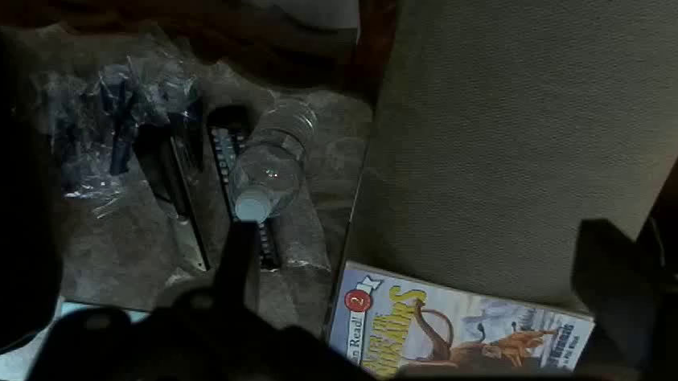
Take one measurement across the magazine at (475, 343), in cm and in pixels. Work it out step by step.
True size ~ 22.8 cm
Opposite edges: (333, 312), (574, 366)
Size in pixels = sqrt((574 - 333)**2 + (366 - 312)**2) = 247 px
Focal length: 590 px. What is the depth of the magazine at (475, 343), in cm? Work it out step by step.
Depth = focal length * true size / size in pixels = 590 * 22.8 / 247 = 54.5 cm
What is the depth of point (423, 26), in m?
0.490
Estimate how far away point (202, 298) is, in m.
0.116
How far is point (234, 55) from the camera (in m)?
0.674
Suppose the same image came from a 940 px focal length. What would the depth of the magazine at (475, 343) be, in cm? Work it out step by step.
Depth = focal length * true size / size in pixels = 940 * 22.8 / 247 = 86.8 cm
